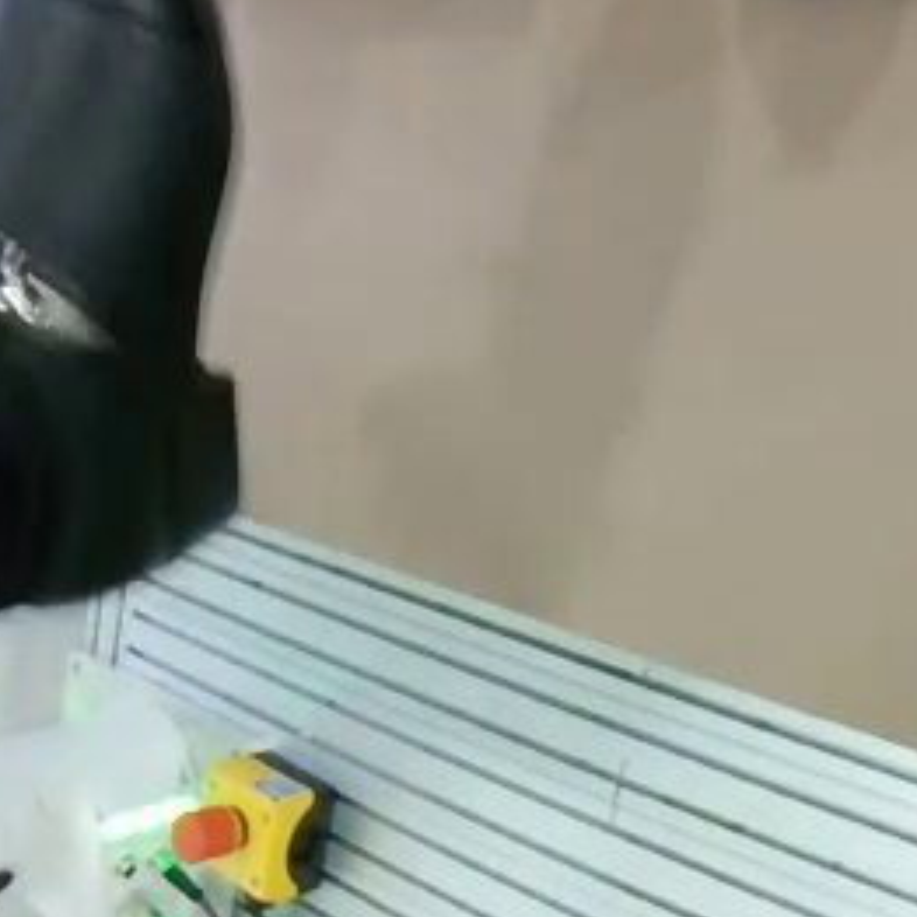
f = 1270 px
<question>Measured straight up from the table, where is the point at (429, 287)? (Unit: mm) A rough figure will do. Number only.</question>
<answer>0</answer>
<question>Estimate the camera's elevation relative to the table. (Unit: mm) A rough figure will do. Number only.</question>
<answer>471</answer>
